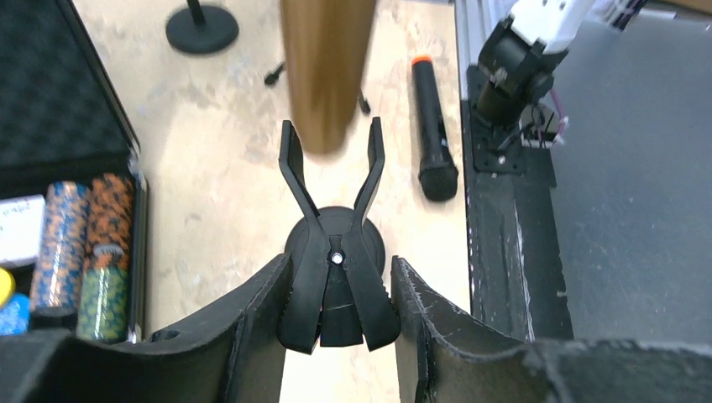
Question: If someone denied that the black microphone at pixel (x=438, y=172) is farther from the camera than the black clip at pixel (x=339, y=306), would they be wrong or right?
Answer: Wrong

Question: In a top-to-bottom list of what's in the photo, would the black clip be placed ahead of the black microphone?
Answer: No

Question: Suppose you list the objects from nearest to farthest relative to the camera. Is the black microphone listed later than the black clip?
Answer: Yes

Question: With y measured upward from the image's bottom edge, is the y of the black clip greater than the y of the black microphone?
Answer: No

